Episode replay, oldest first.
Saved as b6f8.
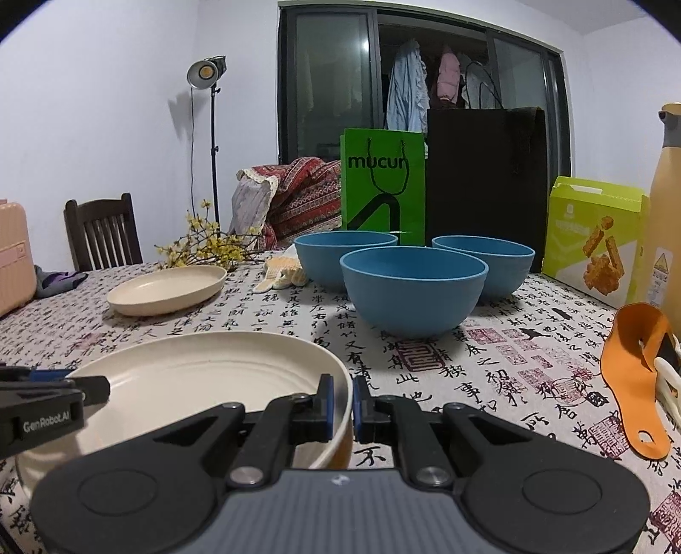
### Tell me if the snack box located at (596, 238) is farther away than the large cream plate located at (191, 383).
yes

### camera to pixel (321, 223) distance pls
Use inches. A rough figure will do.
47 in

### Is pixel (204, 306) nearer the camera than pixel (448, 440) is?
no

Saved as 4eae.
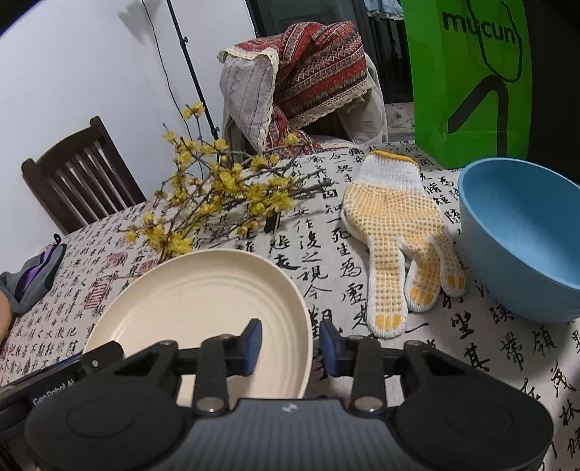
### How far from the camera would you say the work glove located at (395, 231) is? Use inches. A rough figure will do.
8 in

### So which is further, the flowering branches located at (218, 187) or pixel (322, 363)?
the flowering branches located at (218, 187)

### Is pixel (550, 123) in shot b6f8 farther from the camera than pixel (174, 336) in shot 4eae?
yes

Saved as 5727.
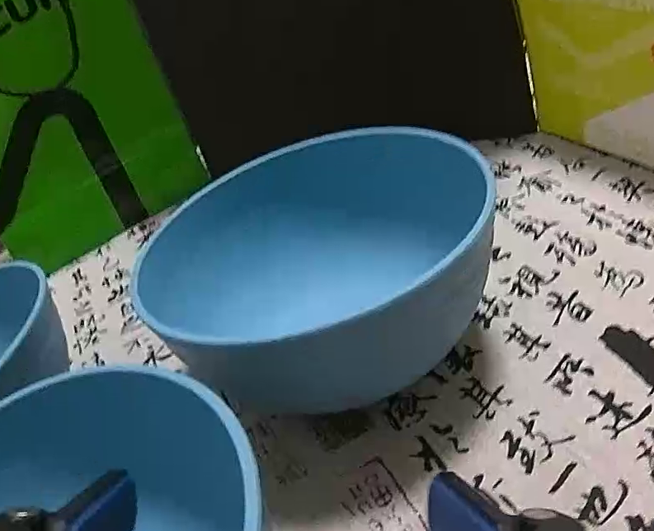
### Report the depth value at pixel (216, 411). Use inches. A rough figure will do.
6 in

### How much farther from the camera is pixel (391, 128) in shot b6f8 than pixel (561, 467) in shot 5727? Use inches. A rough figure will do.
89 in

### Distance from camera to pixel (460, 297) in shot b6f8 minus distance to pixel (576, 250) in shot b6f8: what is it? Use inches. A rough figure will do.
-7 in

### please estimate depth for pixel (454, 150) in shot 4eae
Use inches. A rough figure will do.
11 in

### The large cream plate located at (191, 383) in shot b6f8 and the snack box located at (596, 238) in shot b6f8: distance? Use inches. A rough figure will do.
23 in

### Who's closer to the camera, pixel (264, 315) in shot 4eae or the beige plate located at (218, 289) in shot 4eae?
pixel (264, 315) in shot 4eae

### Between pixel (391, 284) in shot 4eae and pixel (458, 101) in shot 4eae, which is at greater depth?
pixel (458, 101) in shot 4eae

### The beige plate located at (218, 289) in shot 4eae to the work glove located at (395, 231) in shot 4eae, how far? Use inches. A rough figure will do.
6 in

